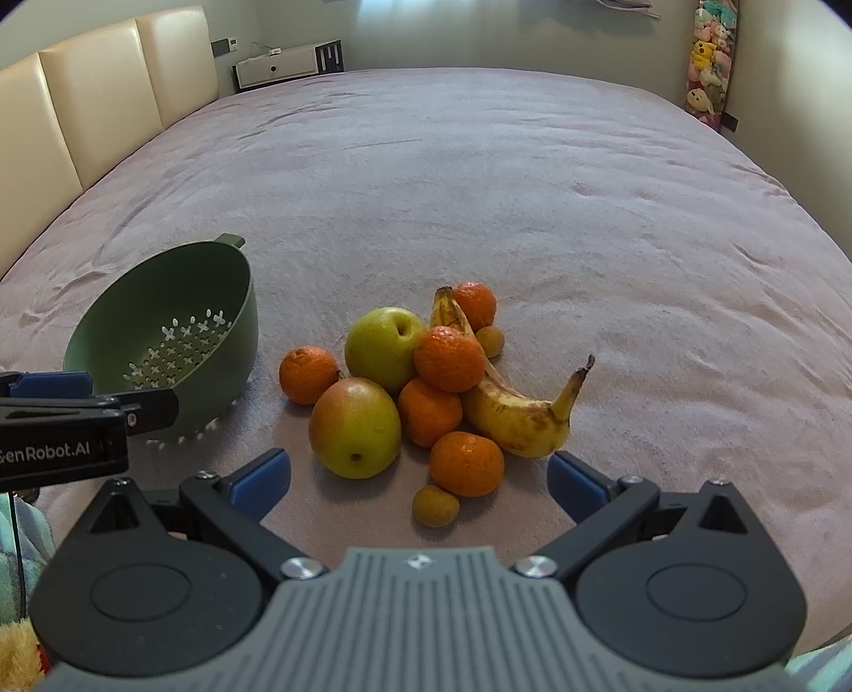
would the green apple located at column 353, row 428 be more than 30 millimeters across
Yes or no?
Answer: yes
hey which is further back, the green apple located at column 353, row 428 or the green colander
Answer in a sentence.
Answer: The green colander, it's more distant.
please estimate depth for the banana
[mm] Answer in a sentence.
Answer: It's 232 millimeters away.
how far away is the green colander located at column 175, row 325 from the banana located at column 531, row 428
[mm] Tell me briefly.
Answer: Somewhere around 359 millimeters.
